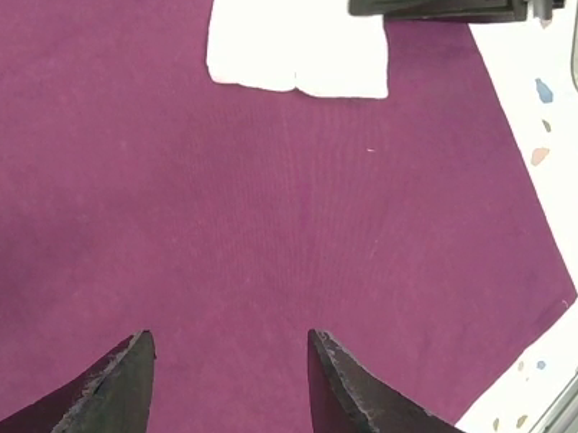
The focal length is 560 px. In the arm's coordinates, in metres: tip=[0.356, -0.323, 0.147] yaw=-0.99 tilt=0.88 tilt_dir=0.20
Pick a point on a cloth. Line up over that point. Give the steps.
Cloth: at (283, 30)
Going straight down, the gripper lands at: (131, 287)
Offset right in the picture ≈ 0.077 m
Offset up in the picture ≈ 0.129 m
Picture right, in the arm's axes = (cos(yaw), sin(yaw)) = (cos(-0.99), sin(-0.99)) = (0.549, -0.836)
Picture up, in the arm's axes = (-sin(yaw), cos(yaw)) = (0.836, 0.549)
Move = offset right × picture right + offset up × picture up = 0.077 × (0.549, -0.836) + 0.129 × (0.836, 0.549) = (0.150, 0.006) m
New position = tip + move = (0.356, -0.323) + (0.150, 0.006) = (0.506, -0.317) m
Distance to move = √(0.150² + 0.006²) = 0.150 m
Lined up before the move (within 0.02 m)? 0.150 ≥ 0.02, so no
